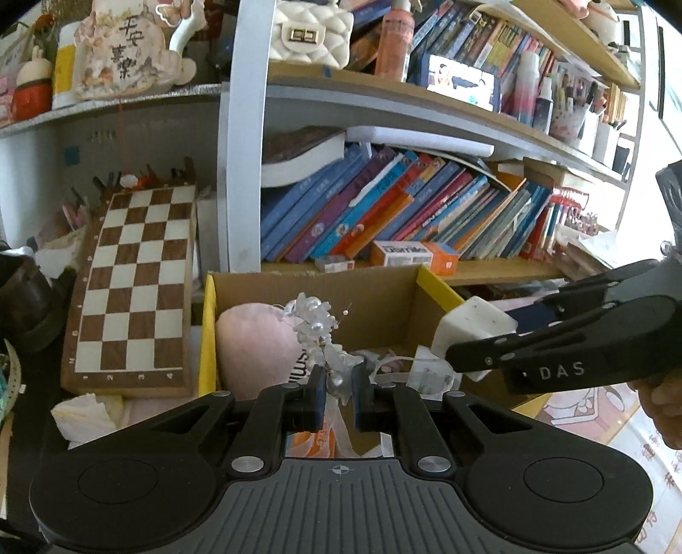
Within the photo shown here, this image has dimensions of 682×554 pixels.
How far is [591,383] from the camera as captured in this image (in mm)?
96

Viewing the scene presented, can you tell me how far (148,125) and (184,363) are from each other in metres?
0.504

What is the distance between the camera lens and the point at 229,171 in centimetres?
31.5

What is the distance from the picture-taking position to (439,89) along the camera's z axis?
1.296 ft

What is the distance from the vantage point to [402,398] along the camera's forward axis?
0.295 feet

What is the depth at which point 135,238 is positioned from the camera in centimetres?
32.1

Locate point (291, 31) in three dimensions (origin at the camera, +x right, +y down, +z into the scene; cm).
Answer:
(-5.7, -29.7, 26.5)

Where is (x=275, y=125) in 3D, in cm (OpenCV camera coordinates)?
(-13.0, -32.7, 54.7)

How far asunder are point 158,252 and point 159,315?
0.081 m

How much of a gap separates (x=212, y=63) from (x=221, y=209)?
20.3 cm

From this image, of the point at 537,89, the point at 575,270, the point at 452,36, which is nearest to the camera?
the point at 452,36

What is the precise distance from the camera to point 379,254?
496mm

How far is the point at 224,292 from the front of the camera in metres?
0.298

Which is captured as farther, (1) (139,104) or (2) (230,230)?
(1) (139,104)

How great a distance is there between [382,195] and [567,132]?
0.414 meters

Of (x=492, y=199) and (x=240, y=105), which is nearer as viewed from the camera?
(x=240, y=105)

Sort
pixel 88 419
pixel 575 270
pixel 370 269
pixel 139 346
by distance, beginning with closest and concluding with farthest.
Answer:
1. pixel 88 419
2. pixel 139 346
3. pixel 370 269
4. pixel 575 270

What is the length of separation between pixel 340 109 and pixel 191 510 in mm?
651

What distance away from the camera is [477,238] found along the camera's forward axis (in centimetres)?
59.0

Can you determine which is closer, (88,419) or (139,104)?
(88,419)

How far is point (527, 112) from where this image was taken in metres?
0.439

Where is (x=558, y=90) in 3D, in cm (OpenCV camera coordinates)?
(43.2, -40.8, 42.7)

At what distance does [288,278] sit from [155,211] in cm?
20.9
